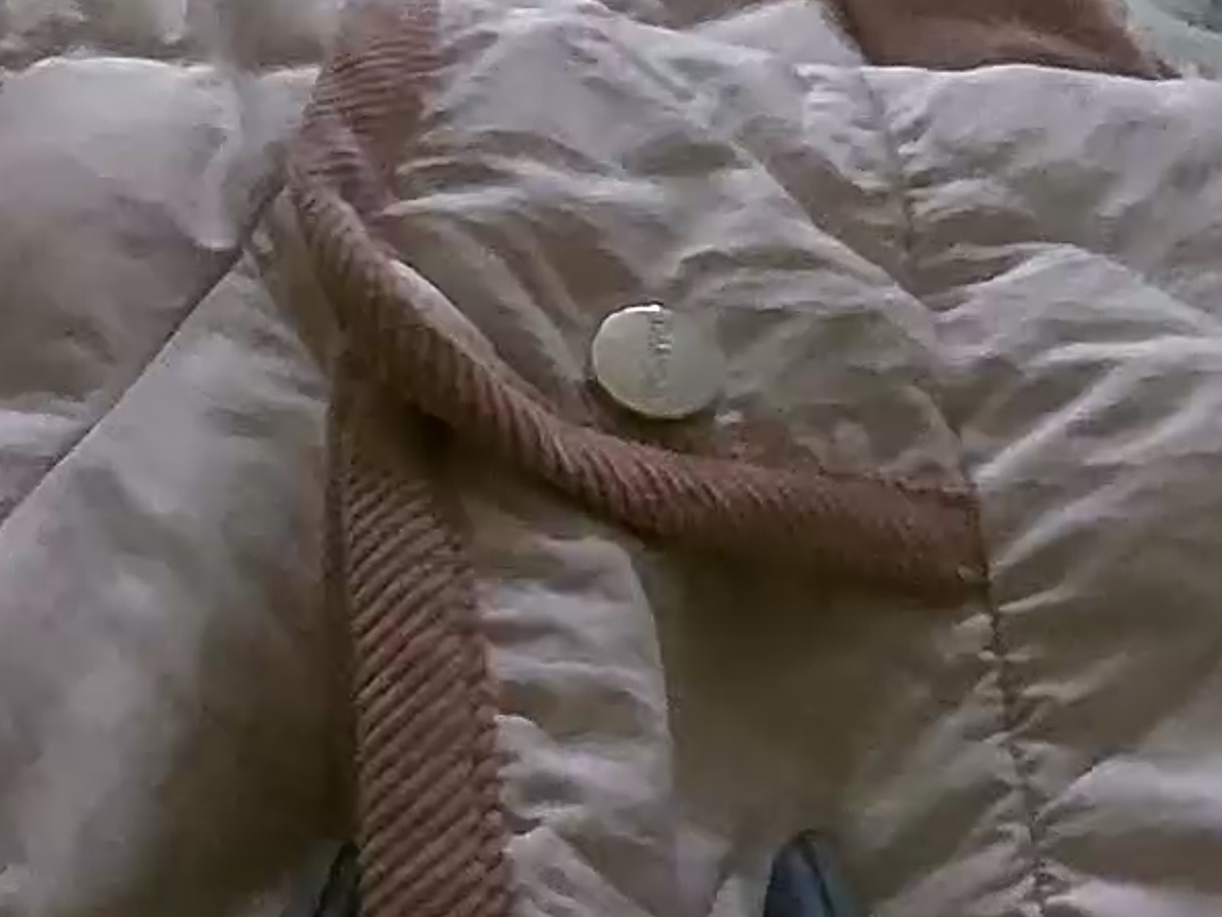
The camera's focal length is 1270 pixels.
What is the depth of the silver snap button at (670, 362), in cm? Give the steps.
True size ≈ 1.3 cm
Opposite edges: (588, 362), (718, 362)
Size in the image = 718 − 588 = 130 px
Distance from the camera = focal length × true size ÷ size in the image = 1270 × 1.3 ÷ 130 = 12.7 cm
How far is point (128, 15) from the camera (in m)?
0.18
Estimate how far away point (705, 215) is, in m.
0.14
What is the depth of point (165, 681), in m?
0.12
